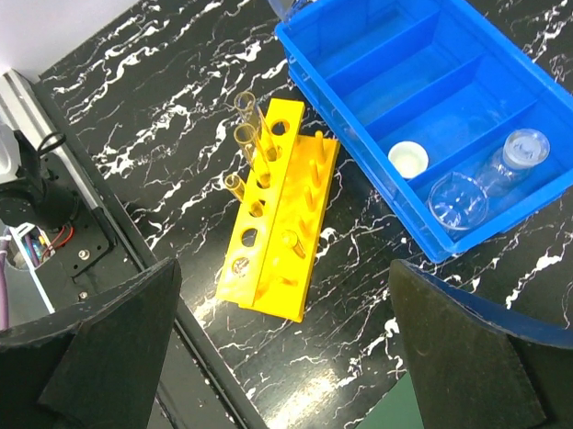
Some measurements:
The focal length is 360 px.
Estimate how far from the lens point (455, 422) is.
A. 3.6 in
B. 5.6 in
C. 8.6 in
A
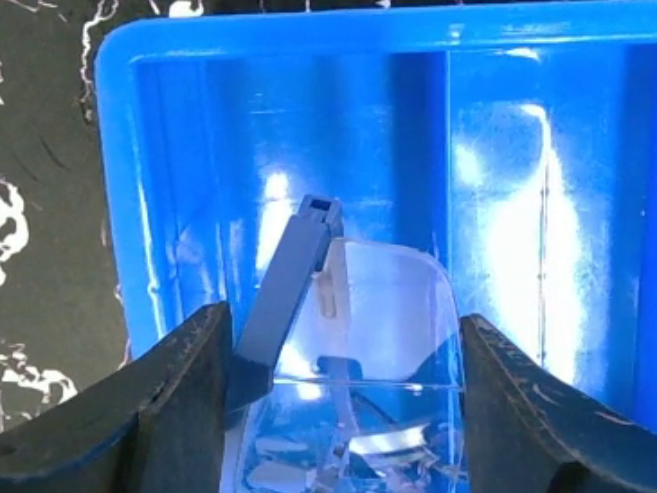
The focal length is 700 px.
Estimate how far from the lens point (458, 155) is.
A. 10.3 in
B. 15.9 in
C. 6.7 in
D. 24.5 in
A
